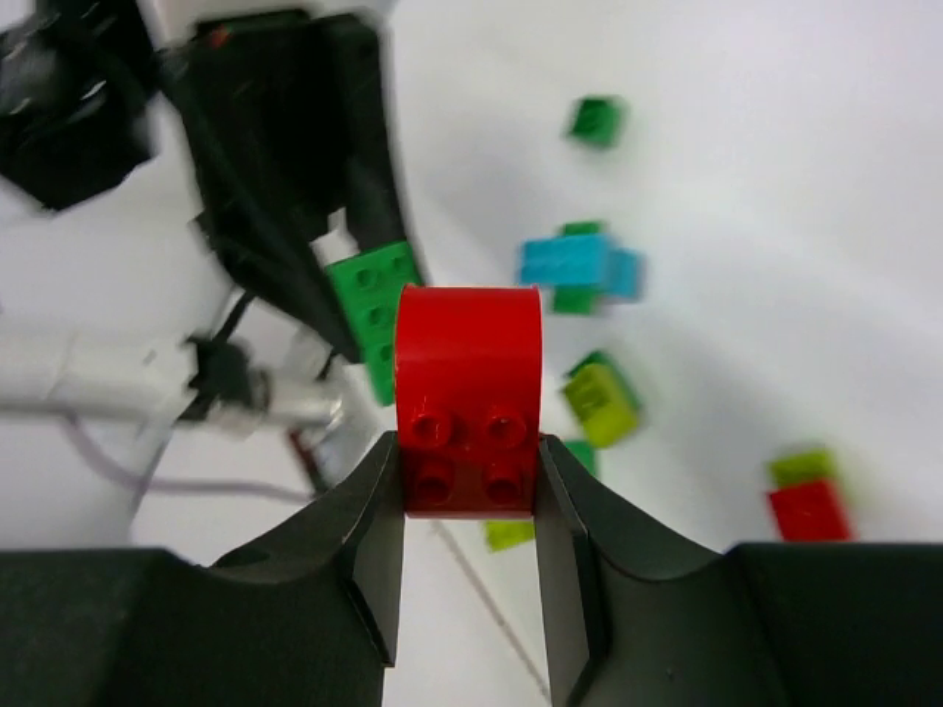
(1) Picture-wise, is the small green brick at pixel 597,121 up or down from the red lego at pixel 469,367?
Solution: up
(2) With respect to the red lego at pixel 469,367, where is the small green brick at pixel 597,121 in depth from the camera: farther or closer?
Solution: farther
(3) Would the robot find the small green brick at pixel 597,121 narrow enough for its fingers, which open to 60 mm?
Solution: yes
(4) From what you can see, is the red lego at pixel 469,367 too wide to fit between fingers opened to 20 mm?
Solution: yes
